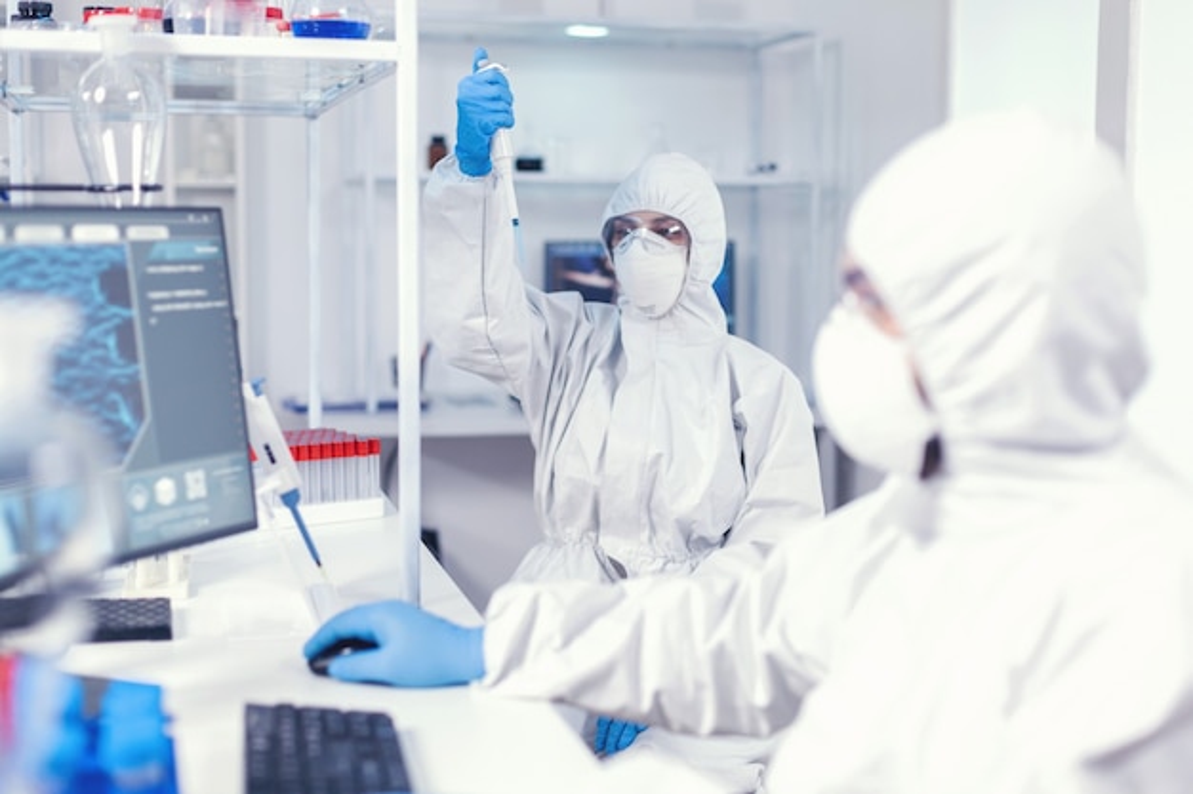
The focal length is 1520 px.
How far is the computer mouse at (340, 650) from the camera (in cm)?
149.4
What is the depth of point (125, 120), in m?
1.84
